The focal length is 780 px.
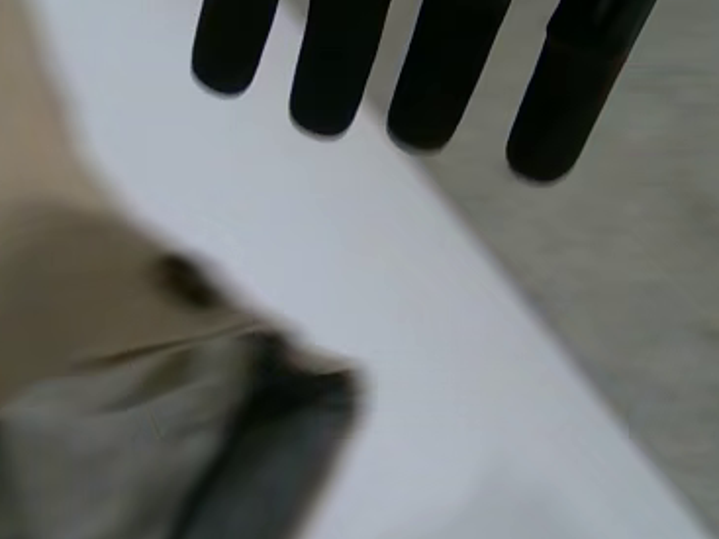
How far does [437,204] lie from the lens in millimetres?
709

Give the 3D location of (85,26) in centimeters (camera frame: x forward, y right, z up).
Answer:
(46.7, -17.2, 15.3)

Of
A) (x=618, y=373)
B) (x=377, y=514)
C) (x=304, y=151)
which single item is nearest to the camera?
(x=377, y=514)

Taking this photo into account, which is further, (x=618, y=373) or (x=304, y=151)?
(x=618, y=373)

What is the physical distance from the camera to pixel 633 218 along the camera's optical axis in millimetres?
664

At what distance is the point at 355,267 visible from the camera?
52.1 cm

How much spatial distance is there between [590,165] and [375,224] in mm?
203

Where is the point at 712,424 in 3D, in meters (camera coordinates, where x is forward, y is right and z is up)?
(0.673, 0.285, -0.127)

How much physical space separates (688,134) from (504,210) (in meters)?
0.15

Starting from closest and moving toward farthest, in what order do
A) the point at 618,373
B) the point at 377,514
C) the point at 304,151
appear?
1. the point at 377,514
2. the point at 304,151
3. the point at 618,373

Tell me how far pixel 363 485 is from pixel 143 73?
0.29 m

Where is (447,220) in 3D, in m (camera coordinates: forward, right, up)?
(0.704, 0.076, 0.043)

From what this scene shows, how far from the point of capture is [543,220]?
0.69m

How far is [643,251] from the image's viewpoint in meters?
0.67

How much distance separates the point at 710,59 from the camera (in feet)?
2.03

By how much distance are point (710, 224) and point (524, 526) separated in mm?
305

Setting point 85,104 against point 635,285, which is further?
point 635,285

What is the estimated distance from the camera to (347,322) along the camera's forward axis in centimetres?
47.1

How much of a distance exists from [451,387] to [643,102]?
29.2 cm

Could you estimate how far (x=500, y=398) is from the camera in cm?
55.7

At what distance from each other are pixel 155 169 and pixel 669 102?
1.363 feet

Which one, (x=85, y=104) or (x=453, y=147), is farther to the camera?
(x=453, y=147)

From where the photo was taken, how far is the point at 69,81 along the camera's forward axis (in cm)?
42.0
